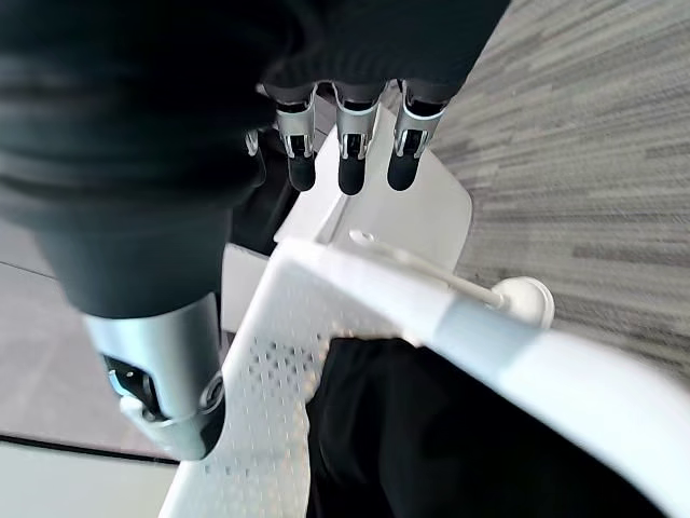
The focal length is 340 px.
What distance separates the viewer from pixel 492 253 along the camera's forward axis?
2.737 feet

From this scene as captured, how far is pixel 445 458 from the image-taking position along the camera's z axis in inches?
5.23

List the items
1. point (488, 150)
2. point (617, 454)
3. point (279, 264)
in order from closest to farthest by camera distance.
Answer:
1. point (617, 454)
2. point (279, 264)
3. point (488, 150)

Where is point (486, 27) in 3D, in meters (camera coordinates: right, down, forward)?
(0.030, -0.047, 0.064)

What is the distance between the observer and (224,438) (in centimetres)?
26.7

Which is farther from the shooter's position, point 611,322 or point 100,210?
point 611,322

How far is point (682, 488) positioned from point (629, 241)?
27.05 inches

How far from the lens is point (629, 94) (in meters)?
0.694

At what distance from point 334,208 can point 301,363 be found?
1.870ft

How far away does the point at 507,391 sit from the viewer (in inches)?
4.65

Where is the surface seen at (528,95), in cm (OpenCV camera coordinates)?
(55.7, -50.1, 95.6)

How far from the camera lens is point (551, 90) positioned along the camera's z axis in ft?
2.910

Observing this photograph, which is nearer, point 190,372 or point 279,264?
point 190,372

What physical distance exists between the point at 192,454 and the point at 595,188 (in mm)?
856

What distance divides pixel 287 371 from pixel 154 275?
23.7 centimetres

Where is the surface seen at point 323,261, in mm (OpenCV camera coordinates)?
(-3, -8, 208)

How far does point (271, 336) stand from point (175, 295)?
0.211 m

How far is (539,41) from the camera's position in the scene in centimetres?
100.3

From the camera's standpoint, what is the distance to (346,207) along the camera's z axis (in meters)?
0.773

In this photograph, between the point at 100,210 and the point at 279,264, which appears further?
the point at 279,264

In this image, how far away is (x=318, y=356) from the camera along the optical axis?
28.5cm

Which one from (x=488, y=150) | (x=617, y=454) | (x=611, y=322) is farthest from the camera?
(x=488, y=150)

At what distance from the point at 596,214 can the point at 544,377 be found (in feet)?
2.416
